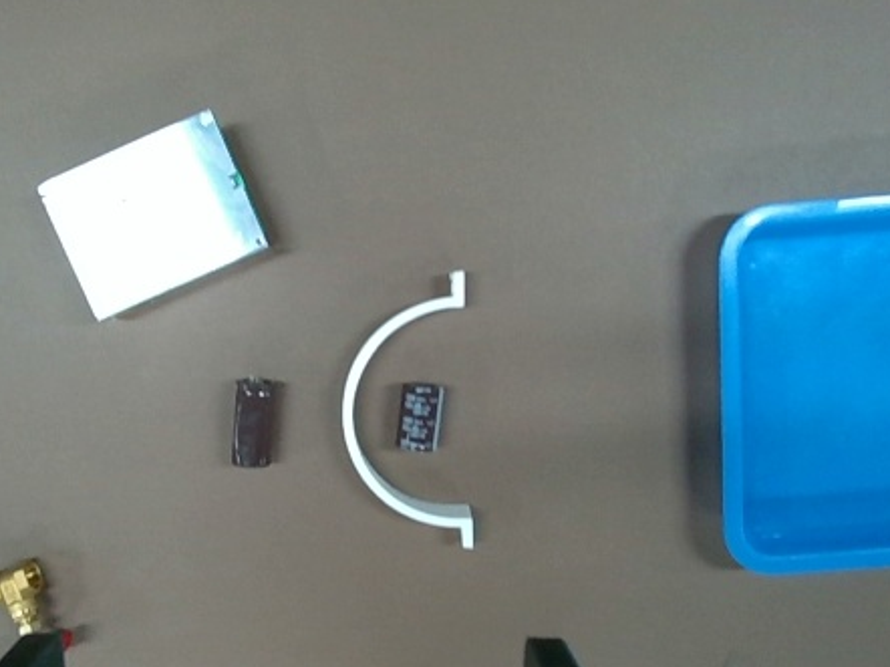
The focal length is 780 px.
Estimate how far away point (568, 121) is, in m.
0.553
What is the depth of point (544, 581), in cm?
59.6
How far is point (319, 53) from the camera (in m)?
0.549
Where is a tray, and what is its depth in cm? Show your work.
Pixel: (848, 295)
Opposite edges: (849, 200), (855, 566)
Apparent span = sqrt((855 - 849)^2 + (566 - 200)^2) = 366 px
Actual span ≈ 26.0 cm
Depth = focal length * actual span / apparent span = 780 * 26.0 / 366 = 55.4 cm
